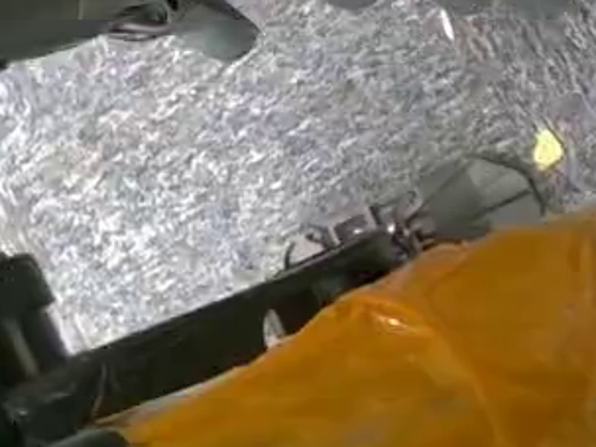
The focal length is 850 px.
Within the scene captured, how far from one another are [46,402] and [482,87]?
513mm

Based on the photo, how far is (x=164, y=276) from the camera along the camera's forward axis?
83.4 centimetres

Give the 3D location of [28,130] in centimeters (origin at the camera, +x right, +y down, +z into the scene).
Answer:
(-27.2, -9.4, 87.6)

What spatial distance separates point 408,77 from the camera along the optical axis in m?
0.69

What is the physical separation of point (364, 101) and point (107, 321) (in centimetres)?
35.9

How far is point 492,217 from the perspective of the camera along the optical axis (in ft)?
2.21

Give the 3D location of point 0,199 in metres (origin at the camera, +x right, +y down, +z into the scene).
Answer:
(-0.309, -0.025, 0.906)

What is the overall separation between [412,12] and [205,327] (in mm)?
484

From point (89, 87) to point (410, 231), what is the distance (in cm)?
35.5

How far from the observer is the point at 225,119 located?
777mm

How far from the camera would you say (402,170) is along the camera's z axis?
71.1 centimetres

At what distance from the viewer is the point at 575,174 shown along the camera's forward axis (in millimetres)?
649

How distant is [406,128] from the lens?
703 millimetres

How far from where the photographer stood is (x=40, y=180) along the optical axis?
0.88 meters

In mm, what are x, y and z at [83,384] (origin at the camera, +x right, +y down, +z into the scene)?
(-59, 45, 238)

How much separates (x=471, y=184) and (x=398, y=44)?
131 mm

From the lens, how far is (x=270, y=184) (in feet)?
2.52
